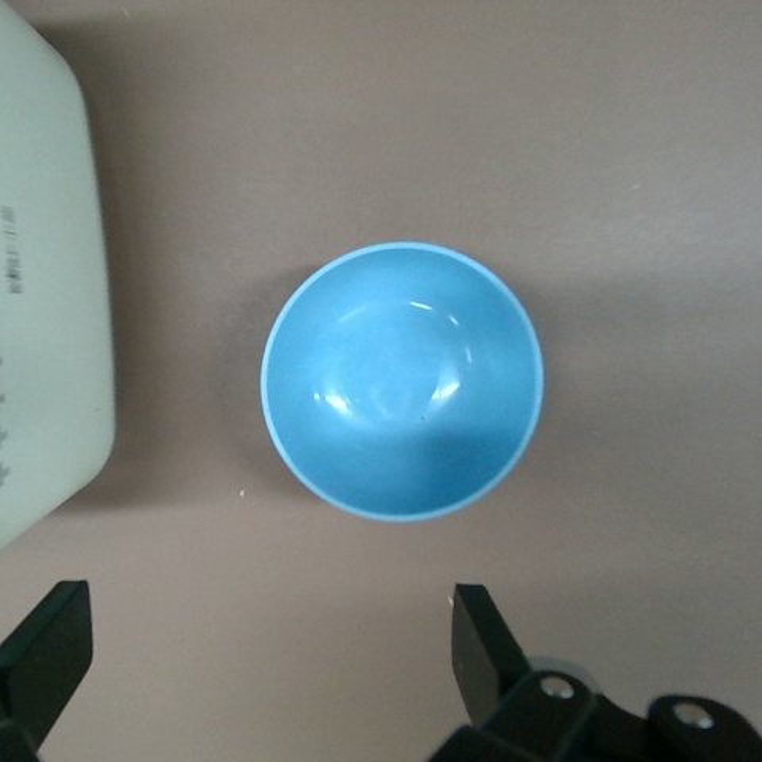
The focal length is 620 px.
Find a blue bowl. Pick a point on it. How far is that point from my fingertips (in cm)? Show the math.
Where the fingertips would meet: at (271, 620), depth: about 16.4 cm
Blue bowl: at (402, 381), depth: about 33.3 cm
Forward = object depth - fingertip depth = 33.3 - 16.4 = 16.9 cm
Right of the fingertips: about 6.0 cm
Down from the fingertips: about -6.6 cm
Distance = sqrt(forward^2 + right^2 + down^2) = sqrt(16.9^2 + 6.0^2 + (-6.6)^2) = 19.1 cm
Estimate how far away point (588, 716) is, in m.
0.097
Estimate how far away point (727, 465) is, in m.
0.347
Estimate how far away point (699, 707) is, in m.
0.095
